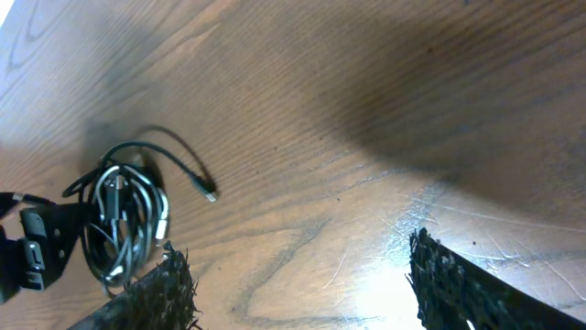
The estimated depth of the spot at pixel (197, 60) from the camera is 26 centimeters.
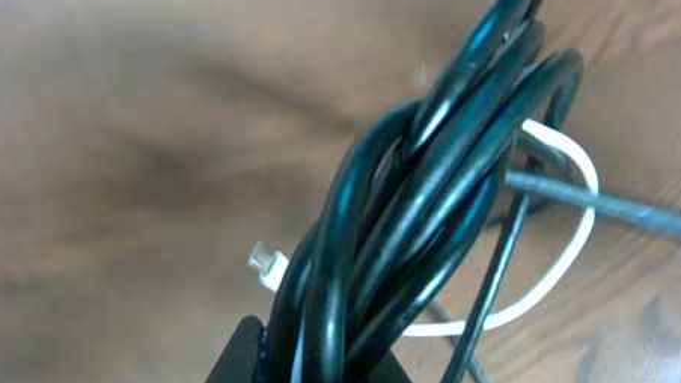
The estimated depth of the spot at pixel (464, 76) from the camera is 9 centimeters.
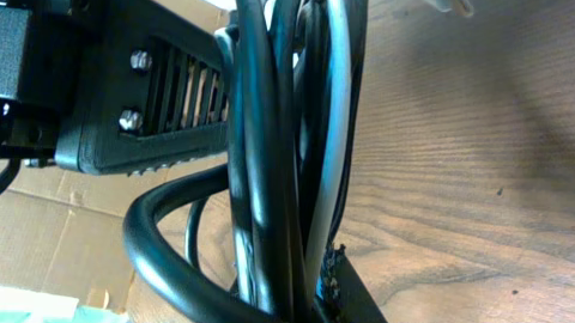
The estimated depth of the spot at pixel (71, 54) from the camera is 12 centimeters.
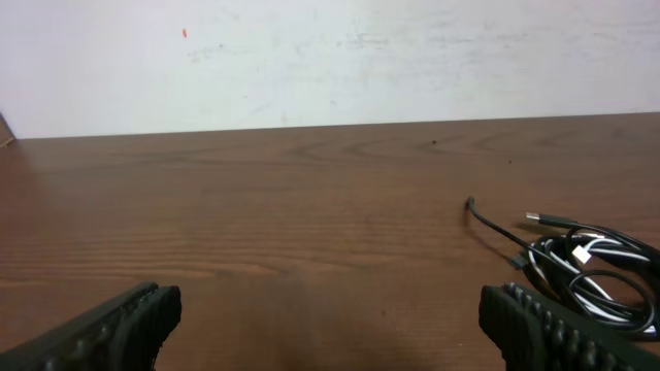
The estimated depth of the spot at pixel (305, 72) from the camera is 56 centimeters.
